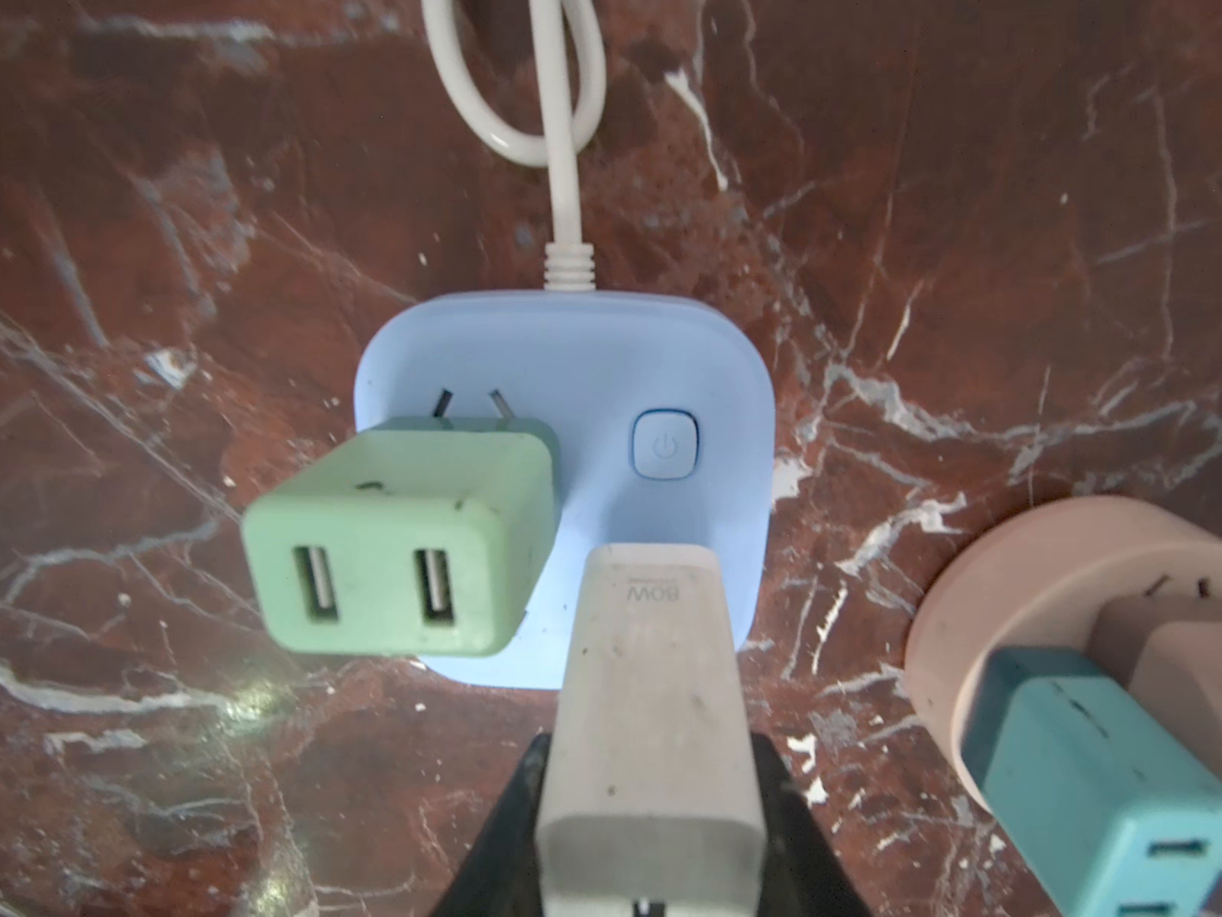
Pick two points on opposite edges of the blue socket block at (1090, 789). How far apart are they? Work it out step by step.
True size: about 4.3 cm
Edge pixels: (1024, 858), (1156, 721)
Apparent size = sqrt((1156 - 1024)^2 + (858 - 721)^2) = 190 px
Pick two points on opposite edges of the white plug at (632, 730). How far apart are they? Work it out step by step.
True size: about 2.8 cm
Edge pixels: (554, 730), (747, 730)
Apparent size = 747 - 554 = 193 px
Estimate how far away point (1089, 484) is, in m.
0.159
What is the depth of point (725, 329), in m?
0.113
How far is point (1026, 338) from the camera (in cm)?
14.4
